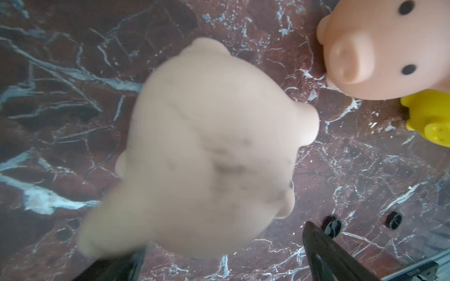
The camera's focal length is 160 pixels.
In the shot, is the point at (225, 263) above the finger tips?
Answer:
No
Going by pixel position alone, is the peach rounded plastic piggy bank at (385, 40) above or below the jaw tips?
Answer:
Above
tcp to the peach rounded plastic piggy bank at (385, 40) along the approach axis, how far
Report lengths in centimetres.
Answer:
6.5 centimeters
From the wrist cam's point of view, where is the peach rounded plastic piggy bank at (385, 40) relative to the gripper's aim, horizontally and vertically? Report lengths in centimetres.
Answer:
Right by 11.2 centimeters / up by 9.7 centimeters
